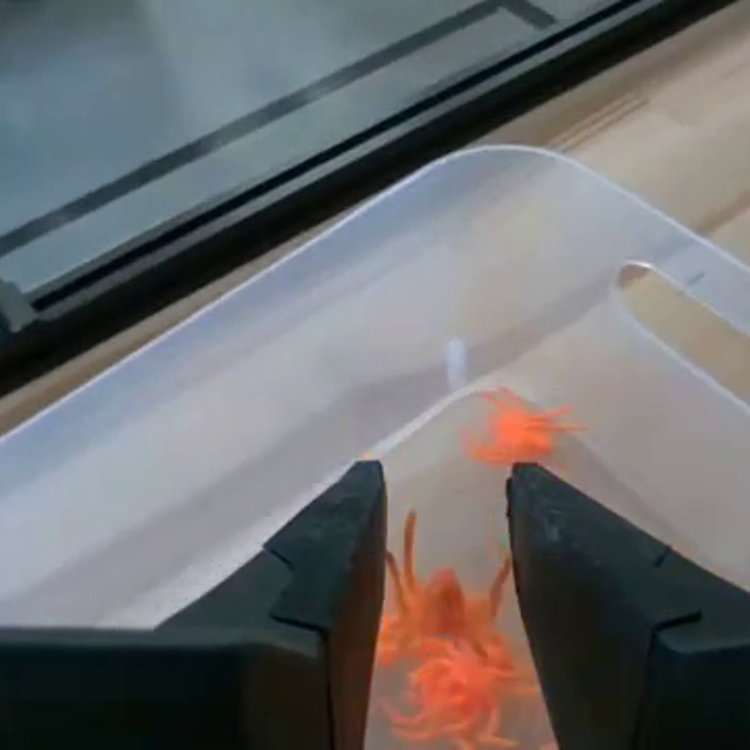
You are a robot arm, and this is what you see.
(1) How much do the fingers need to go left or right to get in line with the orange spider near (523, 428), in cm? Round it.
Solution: That's 3 centimetres right.
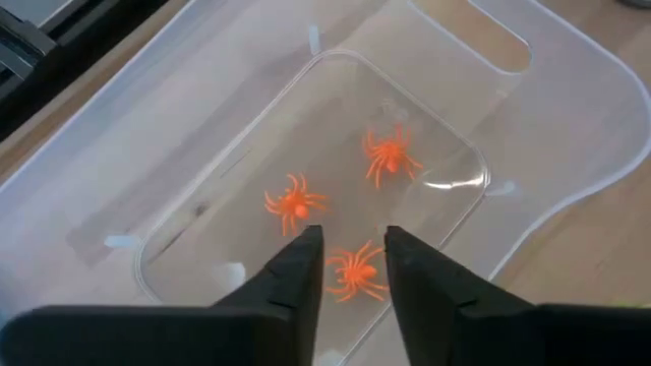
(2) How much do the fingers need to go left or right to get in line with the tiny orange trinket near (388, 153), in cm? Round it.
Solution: That's 2 centimetres right.
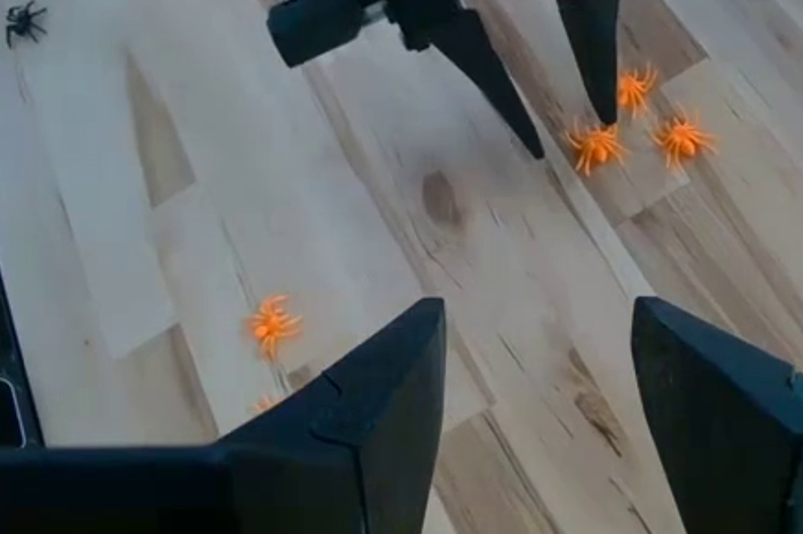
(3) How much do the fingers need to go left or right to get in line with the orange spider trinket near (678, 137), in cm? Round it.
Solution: That's 8 centimetres right.
